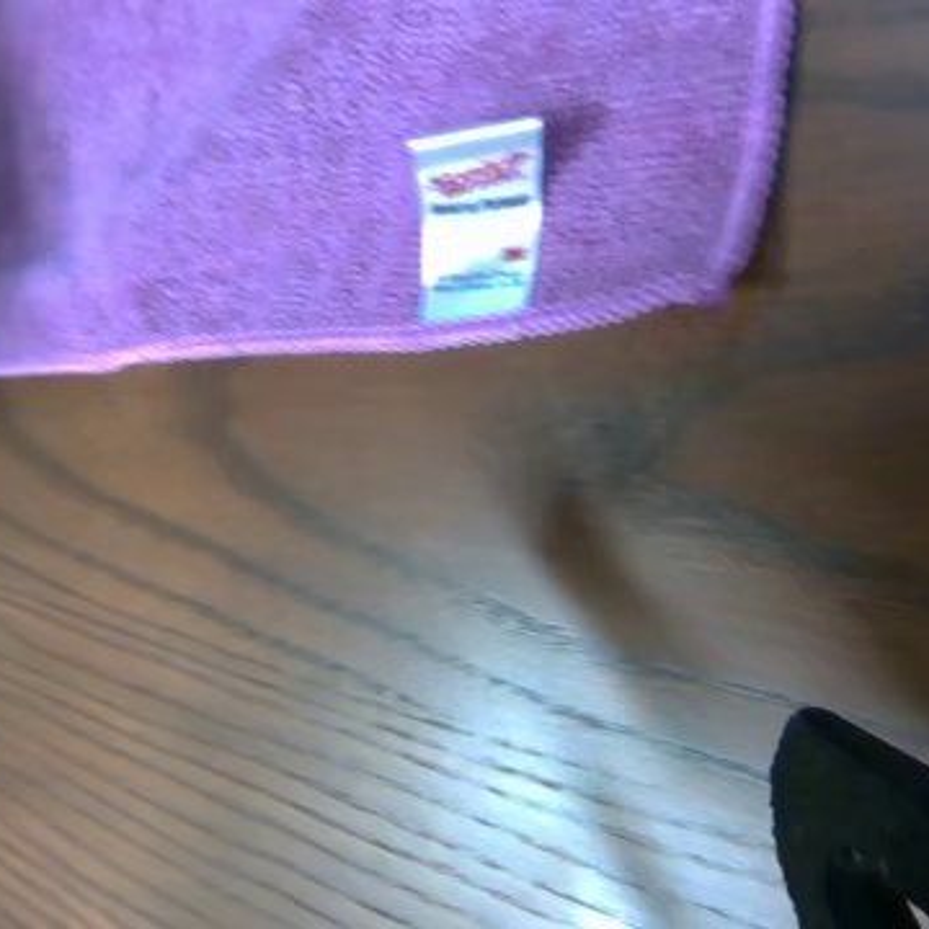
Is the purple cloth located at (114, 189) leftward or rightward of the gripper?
Left.
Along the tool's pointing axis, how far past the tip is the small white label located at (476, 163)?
8 cm.
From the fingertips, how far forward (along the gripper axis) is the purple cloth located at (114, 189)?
14 cm.
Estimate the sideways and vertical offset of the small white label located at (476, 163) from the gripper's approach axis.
2 cm to the right; 6 cm up.
